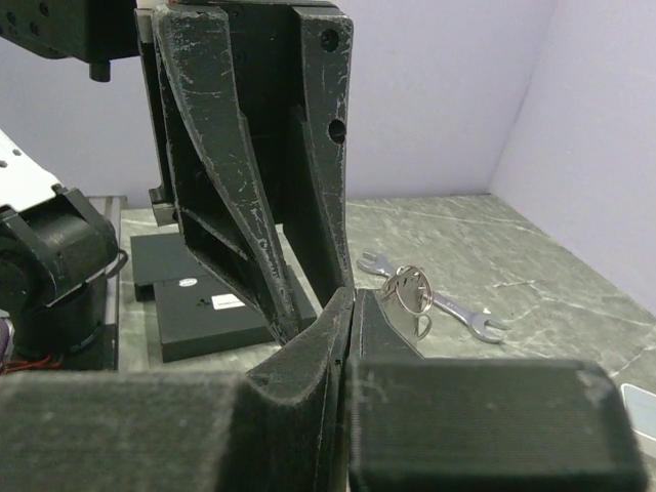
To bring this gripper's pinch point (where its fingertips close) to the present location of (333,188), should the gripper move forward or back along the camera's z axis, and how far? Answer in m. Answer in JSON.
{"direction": "forward", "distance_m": 0.020}

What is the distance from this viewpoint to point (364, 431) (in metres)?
0.031

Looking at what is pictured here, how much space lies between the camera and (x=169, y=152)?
6.88 inches

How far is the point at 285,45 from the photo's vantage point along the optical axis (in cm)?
16.3

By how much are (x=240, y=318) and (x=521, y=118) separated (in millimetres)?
686

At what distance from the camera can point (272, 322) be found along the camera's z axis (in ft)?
0.569

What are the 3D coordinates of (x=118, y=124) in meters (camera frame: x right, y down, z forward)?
(-0.283, -0.166, 0.636)

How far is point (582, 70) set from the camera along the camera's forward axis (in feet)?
2.331

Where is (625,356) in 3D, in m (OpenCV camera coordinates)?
(0.385, 0.143, 0.533)

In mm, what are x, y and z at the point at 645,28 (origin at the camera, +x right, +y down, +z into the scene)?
(471, -324, 606)

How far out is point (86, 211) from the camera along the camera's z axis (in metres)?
0.396

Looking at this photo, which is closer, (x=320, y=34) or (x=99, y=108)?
(x=320, y=34)

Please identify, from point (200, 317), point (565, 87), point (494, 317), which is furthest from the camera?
point (565, 87)

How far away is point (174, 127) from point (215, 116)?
0.023 metres

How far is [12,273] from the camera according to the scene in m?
0.355

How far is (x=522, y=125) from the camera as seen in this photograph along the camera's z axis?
2.781ft

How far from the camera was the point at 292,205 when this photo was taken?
193mm

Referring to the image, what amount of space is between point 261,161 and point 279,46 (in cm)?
4.4

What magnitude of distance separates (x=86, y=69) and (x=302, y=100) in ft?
1.784

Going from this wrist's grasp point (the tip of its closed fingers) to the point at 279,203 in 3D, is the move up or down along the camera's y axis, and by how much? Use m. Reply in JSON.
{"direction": "up", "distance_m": 0.037}

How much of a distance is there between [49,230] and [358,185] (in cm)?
54.0

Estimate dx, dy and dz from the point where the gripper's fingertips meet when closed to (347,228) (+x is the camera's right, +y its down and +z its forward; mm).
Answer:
(23, -47, 568)

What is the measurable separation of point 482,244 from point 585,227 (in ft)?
0.615

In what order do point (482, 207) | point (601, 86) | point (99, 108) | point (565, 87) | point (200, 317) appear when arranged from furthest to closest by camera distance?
1. point (482, 207)
2. point (565, 87)
3. point (601, 86)
4. point (99, 108)
5. point (200, 317)

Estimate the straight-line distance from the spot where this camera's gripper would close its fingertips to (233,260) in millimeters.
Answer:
68

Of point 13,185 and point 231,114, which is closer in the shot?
point 231,114

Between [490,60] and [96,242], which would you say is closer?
[96,242]
